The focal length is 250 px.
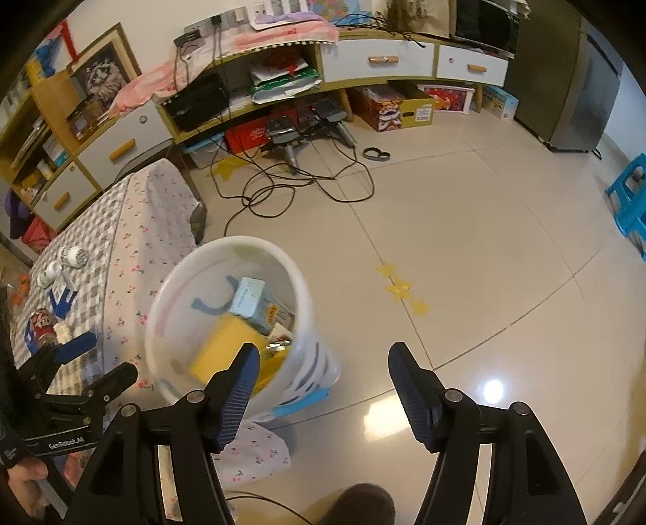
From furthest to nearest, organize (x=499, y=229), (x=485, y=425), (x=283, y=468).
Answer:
(x=499, y=229) → (x=283, y=468) → (x=485, y=425)

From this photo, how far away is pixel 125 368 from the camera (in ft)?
0.442

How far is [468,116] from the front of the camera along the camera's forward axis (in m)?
0.868

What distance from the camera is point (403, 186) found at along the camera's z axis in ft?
2.195

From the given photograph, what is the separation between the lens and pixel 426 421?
68mm

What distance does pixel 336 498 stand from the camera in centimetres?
35.7

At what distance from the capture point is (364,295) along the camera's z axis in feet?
1.767

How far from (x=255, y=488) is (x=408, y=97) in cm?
133.5

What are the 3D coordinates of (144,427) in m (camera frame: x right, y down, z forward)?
(-0.062, 0.049, 0.058)

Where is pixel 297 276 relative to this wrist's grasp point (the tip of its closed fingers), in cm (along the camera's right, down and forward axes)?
(-2.4, -4.3, 8.4)

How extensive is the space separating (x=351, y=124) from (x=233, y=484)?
1.111m

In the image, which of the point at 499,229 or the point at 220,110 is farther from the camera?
the point at 220,110

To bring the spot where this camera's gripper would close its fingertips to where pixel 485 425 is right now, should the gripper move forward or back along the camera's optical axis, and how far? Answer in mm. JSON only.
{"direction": "back", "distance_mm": 68}

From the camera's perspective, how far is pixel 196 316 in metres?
0.295

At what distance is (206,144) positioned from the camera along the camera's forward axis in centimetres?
73.5

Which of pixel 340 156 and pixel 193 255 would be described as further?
pixel 340 156

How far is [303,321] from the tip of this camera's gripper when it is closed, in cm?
6.9

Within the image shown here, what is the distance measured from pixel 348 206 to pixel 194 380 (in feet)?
1.848

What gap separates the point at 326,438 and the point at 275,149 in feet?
2.973

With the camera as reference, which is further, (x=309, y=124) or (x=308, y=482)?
(x=309, y=124)

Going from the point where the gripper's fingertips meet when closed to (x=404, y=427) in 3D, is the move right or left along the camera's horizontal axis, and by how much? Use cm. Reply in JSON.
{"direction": "right", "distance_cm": 15.5}

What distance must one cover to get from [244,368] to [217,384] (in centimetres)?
1.5

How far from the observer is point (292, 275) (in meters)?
0.215

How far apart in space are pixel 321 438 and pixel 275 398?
0.322m

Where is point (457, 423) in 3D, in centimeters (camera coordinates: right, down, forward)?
(4.1, 4.3, 6.0)

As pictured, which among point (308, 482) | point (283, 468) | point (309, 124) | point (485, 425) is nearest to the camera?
point (485, 425)

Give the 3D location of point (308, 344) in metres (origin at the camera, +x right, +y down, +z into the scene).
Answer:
(-0.013, 0.049, 0.197)
